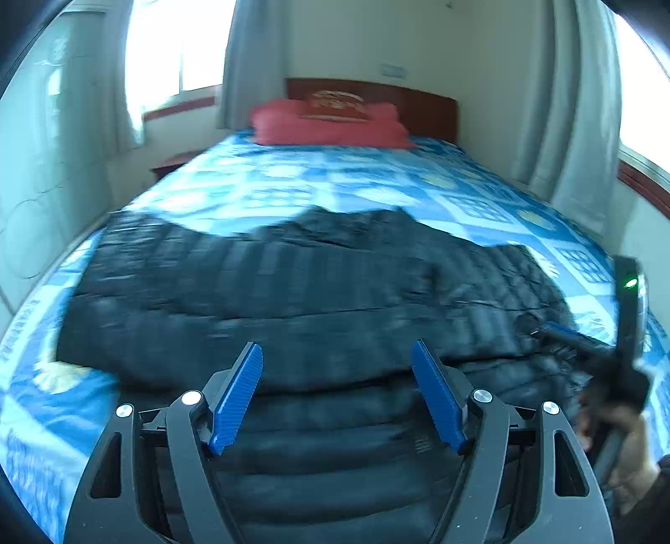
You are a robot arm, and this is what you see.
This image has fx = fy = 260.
what depth is pixel (297, 263) at
Answer:
12 in
Would you say pixel (407, 117) is behind the blue bedspread at (335, 179), depth-wise, from the camera's view?
Answer:
Yes
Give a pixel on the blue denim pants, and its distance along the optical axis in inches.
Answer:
No blue denim pants visible
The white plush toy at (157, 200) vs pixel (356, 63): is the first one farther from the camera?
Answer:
Not in the image
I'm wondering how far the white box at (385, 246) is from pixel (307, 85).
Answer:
White box not visible
